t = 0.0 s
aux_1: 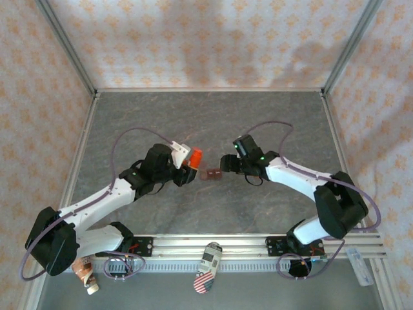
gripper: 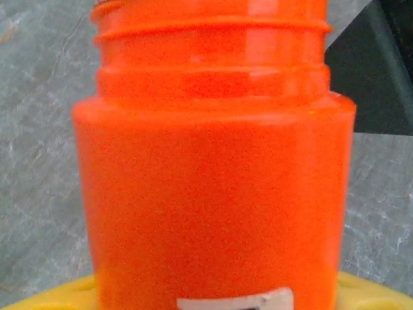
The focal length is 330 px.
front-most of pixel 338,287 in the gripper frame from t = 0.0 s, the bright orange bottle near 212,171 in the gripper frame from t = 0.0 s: The bright orange bottle near 212,171 in the gripper frame from t = 0.0 s
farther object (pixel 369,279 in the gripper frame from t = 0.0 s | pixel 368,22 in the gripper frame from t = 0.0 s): Pixel 369,279 in the gripper frame from t = 0.0 s
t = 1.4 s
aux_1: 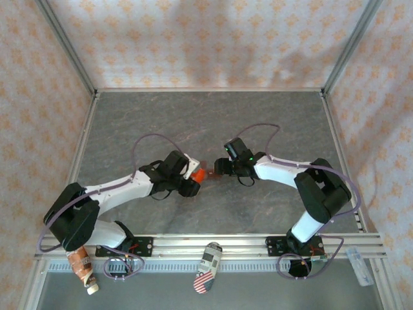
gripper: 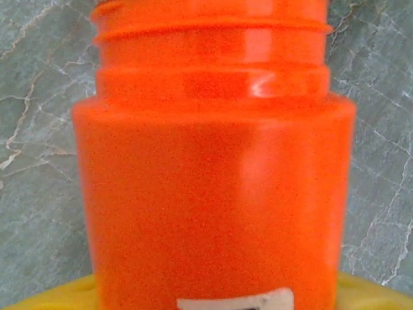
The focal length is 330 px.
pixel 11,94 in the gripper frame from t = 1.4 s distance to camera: 13 cm
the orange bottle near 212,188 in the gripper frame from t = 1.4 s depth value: 5 cm
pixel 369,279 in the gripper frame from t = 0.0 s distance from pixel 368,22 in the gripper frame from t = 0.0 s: 18 cm
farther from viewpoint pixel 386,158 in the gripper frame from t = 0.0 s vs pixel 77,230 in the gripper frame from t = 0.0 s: Pixel 386,158 in the gripper frame from t = 0.0 s
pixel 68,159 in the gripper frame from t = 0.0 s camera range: 23 cm
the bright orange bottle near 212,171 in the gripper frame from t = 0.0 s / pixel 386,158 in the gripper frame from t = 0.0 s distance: 28 cm
